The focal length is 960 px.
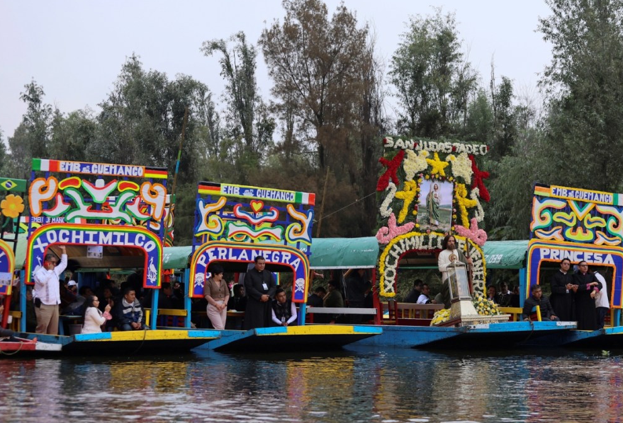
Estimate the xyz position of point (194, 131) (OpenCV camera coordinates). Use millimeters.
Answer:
(-6332, -4336, 52021)

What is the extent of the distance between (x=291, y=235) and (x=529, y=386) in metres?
6.92

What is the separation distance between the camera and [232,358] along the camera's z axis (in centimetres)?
1701

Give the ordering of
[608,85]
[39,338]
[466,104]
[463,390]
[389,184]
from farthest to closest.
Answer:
1. [466,104]
2. [608,85]
3. [389,184]
4. [39,338]
5. [463,390]

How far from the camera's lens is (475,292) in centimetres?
2105

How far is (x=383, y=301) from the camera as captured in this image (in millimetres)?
25276

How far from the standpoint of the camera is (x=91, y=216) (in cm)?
1678

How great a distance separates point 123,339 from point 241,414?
6189mm

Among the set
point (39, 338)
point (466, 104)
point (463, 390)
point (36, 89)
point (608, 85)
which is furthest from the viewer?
point (36, 89)

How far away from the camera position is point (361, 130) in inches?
1673

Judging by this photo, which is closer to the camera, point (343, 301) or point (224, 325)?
point (224, 325)

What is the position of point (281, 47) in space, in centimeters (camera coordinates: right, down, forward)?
(-131, -718, 4206)

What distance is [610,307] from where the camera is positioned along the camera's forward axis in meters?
21.8

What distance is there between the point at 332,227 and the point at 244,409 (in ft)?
102

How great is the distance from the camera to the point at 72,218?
54.8ft

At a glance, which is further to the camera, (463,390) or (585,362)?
(585,362)

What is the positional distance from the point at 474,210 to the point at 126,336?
30.1ft

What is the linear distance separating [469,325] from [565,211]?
162 inches

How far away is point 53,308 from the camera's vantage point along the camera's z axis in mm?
16504

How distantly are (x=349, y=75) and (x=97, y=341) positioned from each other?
27.8 meters

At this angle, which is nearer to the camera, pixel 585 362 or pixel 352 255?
pixel 585 362

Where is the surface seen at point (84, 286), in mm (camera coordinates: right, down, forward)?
(-5173, 1703, 21819)

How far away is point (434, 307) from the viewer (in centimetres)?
2140
